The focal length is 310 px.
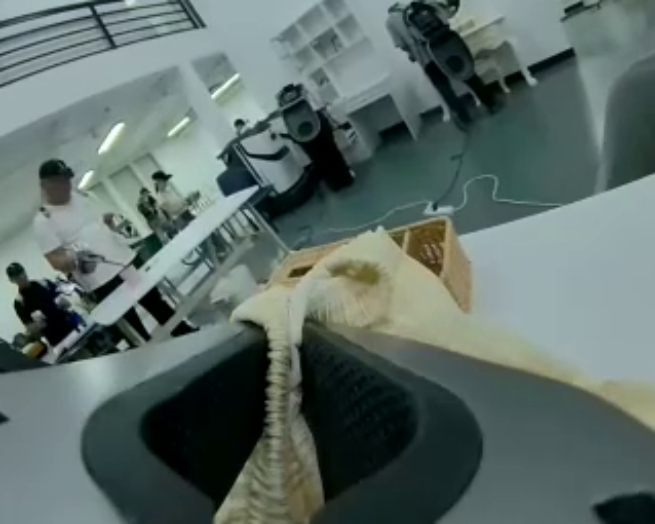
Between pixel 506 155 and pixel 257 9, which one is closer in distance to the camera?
pixel 506 155

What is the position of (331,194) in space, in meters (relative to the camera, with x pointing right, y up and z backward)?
(0.051, 0.720, -3.287)

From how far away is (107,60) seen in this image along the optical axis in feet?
8.07

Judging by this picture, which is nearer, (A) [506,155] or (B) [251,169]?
(A) [506,155]

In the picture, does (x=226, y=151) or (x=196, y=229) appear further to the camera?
(x=226, y=151)

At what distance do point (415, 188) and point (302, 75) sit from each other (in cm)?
231.0

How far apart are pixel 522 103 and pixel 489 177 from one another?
3.787ft

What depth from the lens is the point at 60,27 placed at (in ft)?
6.87

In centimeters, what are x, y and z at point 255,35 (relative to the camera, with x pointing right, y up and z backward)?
(-93.1, 296.3, -329.6)

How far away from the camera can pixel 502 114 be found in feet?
7.99

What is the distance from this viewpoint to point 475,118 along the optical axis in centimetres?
269.9

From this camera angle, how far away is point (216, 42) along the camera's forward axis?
3.59 m

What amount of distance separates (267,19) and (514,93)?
10.135 ft

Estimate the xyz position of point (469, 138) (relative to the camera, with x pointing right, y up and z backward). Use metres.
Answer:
(1.272, 1.014, -2.467)

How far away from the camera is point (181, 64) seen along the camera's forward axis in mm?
3184

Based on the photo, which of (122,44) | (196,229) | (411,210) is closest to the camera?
(196,229)

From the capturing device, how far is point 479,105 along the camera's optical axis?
111.40 inches

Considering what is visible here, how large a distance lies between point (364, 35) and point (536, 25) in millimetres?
1895

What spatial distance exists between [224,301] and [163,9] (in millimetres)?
4471

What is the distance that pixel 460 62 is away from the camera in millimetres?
2303

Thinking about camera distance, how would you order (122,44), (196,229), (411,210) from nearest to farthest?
(196,229) → (411,210) → (122,44)

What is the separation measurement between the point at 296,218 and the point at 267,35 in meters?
2.49

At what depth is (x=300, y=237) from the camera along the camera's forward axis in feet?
9.29
